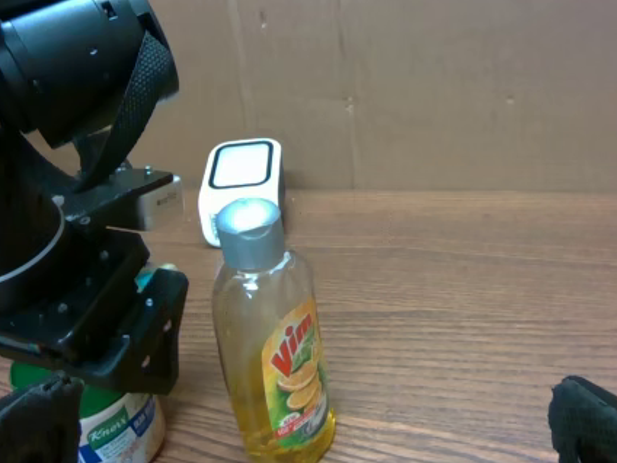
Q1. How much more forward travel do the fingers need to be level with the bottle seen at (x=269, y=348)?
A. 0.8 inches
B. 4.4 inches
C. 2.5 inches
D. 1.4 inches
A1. B

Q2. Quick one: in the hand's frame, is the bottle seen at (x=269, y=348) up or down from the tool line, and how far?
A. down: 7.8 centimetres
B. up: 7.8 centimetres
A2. A

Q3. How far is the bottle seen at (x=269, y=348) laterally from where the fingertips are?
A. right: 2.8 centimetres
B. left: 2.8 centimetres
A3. B

